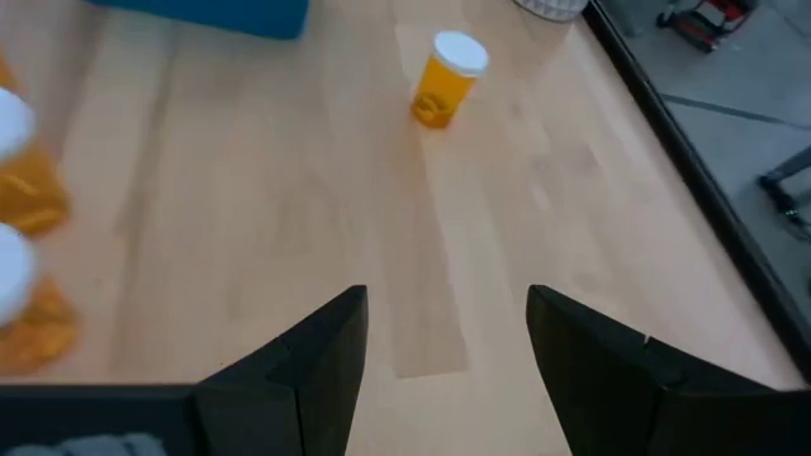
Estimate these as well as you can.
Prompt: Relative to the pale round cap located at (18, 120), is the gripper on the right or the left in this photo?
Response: right

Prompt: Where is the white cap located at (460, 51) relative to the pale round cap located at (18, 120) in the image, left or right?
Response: right

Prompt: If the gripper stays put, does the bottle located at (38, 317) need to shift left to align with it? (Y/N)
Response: N

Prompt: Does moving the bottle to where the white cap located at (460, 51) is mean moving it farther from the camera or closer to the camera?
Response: farther

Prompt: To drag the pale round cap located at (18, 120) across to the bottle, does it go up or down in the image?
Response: down

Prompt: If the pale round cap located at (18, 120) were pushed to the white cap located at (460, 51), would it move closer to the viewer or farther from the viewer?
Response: farther

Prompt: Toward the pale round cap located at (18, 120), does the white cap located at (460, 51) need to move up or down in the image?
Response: down

